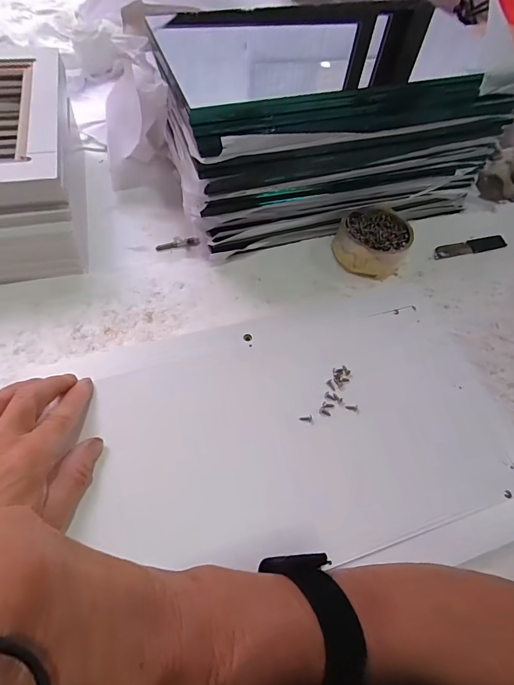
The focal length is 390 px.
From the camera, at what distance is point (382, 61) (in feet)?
4.275

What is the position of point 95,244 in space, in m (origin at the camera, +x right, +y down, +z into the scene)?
(-0.199, -0.120, 0.479)

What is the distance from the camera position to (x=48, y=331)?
388mm

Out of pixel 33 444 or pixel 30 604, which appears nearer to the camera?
pixel 30 604

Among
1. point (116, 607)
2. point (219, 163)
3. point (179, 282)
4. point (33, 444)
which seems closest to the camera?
point (116, 607)

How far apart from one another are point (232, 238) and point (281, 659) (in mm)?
383

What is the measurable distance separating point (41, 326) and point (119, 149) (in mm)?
269

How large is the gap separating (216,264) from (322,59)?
1172mm

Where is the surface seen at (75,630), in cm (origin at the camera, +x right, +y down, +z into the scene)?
(-5.0, 8.0, 10.7)

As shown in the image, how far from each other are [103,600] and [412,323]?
14.99 inches

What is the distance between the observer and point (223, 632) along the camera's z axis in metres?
0.145

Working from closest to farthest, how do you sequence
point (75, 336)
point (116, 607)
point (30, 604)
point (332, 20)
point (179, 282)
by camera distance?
1. point (30, 604)
2. point (116, 607)
3. point (75, 336)
4. point (179, 282)
5. point (332, 20)

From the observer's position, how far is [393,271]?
1.529 ft

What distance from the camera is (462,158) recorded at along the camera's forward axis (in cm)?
46.0

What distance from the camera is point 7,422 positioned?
10.82 inches

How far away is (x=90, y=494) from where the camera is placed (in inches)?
11.83

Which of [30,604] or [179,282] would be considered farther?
[179,282]

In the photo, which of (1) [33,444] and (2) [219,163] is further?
(2) [219,163]

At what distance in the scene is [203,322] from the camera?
1.357 ft

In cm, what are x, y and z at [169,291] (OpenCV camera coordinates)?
(-9.7, -5.6, 42.8)

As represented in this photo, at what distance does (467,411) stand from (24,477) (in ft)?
1.230

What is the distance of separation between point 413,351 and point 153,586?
340 millimetres

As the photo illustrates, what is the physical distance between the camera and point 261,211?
43.2cm
